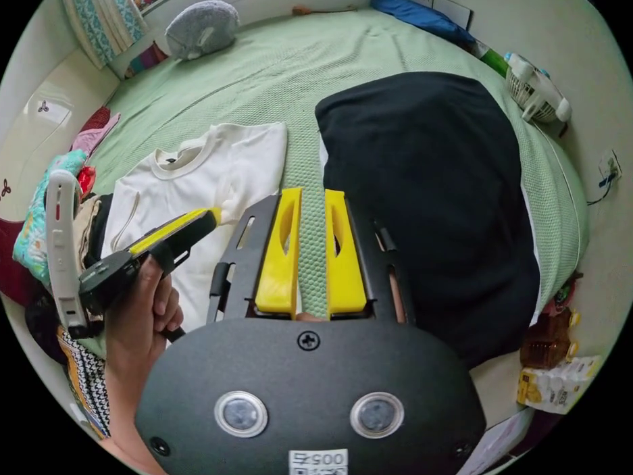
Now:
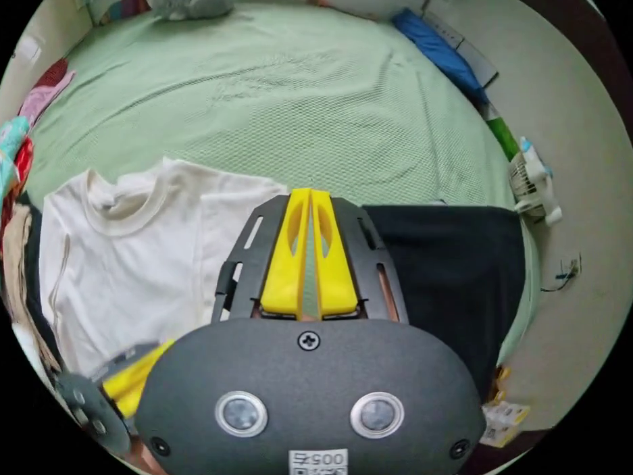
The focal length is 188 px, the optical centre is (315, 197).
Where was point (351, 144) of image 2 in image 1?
[332, 89]
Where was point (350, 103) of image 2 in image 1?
[330, 68]
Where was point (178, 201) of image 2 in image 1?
[221, 147]
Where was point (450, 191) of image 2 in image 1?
hidden
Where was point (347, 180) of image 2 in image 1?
hidden
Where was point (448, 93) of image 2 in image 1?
[428, 42]
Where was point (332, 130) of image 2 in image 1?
[318, 85]
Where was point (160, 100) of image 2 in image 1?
[200, 104]
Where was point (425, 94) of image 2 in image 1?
[401, 48]
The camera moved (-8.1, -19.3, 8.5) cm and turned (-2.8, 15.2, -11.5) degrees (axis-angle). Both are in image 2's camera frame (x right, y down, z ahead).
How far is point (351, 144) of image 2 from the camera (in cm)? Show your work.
Match in image 1: (332, 89)
Lens distortion: too large to triangulate
Depth ~ 33.7 cm
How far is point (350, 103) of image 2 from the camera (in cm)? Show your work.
Match in image 1: (330, 68)
Lens distortion: too large to triangulate
Depth ~ 38.9 cm
